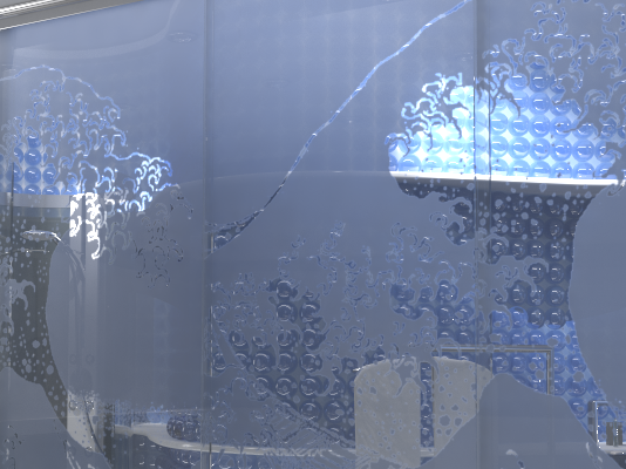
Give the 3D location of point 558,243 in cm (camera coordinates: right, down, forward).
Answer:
(76, 3, 328)

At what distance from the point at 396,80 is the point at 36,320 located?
1787 millimetres

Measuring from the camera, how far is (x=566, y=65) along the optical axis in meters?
3.33

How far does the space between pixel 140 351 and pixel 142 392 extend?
160mm

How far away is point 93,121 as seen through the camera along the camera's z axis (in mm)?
4206

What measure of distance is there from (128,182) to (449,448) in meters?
1.65

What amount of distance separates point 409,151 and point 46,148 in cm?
162

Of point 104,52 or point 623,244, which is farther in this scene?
point 104,52

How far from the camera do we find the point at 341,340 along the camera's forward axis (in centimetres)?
359

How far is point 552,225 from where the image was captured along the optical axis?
3293 millimetres

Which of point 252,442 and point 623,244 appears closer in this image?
point 623,244

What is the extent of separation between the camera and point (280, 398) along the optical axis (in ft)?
12.0

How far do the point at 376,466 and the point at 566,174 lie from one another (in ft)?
3.72

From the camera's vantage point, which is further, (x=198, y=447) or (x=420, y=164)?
(x=198, y=447)

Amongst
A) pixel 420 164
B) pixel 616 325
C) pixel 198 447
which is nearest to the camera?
pixel 616 325

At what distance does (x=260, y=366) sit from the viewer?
3.72 meters

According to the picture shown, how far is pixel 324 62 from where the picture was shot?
3738mm

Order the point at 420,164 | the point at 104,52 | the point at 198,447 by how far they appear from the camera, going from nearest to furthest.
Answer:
the point at 420,164 → the point at 198,447 → the point at 104,52

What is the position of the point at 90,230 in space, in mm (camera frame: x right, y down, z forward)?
(-896, -17, 4155)

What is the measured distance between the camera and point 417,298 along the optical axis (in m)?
3.49

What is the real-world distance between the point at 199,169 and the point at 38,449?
1.34 metres

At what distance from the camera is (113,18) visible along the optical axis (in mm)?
4215

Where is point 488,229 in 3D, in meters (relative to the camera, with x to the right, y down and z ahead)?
(0.56, -0.01, 3.38)
